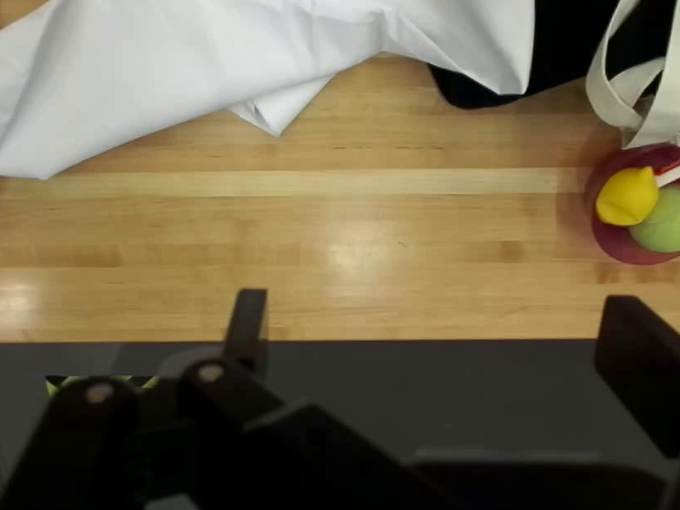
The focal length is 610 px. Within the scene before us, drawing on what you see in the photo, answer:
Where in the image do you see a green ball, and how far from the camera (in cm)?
(672, 222), 54.6 cm

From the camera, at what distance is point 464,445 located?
1.940 m

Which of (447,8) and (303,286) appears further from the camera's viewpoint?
(303,286)

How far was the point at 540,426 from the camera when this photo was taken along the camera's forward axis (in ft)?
6.245

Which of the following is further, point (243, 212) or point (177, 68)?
point (243, 212)

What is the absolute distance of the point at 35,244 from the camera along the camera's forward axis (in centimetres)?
60.7

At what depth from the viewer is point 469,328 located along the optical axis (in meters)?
0.672

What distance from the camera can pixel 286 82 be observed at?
0.509m

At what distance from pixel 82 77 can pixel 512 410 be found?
168.1 centimetres

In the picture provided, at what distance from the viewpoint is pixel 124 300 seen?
0.639 meters

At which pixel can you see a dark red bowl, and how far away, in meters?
(616, 241), 0.581 meters

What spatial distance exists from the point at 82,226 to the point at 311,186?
0.766 ft

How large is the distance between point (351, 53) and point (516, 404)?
1589mm

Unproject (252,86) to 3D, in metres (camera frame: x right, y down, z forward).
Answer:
(-0.073, -0.142, 0.506)

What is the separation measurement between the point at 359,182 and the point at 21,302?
37.9cm

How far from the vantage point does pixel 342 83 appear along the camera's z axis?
54.7 centimetres

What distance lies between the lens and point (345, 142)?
22.54 inches

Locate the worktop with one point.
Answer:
(375, 233)

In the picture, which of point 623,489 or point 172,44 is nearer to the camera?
point 623,489

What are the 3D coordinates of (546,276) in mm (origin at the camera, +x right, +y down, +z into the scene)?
(218, 23, 644)
